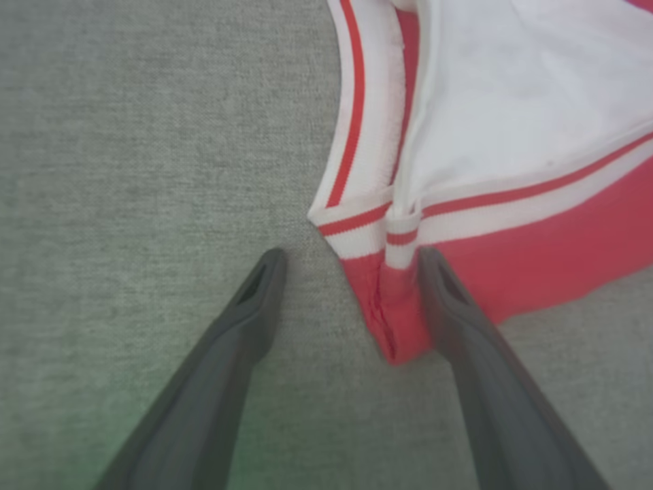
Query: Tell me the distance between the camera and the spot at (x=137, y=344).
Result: 95 mm
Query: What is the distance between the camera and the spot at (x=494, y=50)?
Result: 119 mm
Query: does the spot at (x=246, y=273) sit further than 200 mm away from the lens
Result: no
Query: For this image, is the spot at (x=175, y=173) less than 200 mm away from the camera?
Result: yes
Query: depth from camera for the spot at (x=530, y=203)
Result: 110 mm
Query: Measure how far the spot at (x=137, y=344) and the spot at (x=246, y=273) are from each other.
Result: 34 mm
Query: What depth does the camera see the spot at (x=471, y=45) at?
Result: 117 mm
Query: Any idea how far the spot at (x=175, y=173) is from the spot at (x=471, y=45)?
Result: 114 mm
